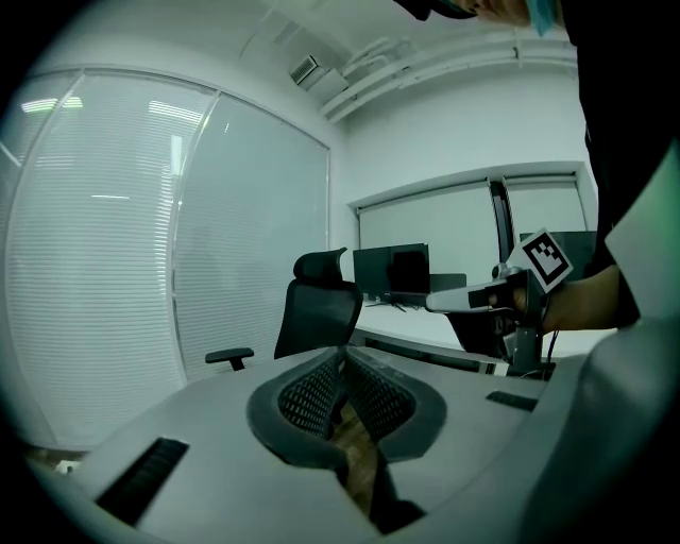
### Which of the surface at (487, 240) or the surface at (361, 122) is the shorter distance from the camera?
The surface at (487, 240)

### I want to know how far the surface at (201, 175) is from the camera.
~28.1 inches

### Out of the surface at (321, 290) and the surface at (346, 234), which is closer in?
The surface at (321, 290)

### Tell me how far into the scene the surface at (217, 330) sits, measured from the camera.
~31.5 inches

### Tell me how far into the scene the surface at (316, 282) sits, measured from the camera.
~30.8 inches

